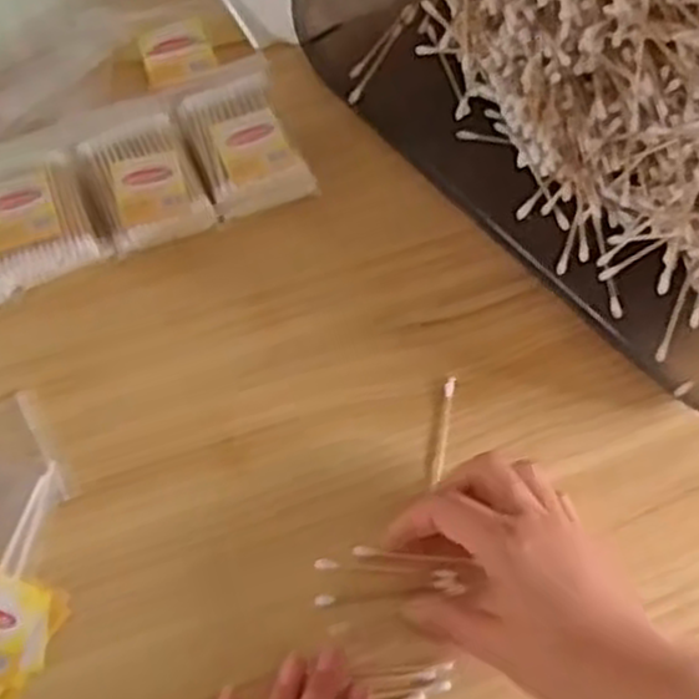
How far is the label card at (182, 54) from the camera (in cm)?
60.0
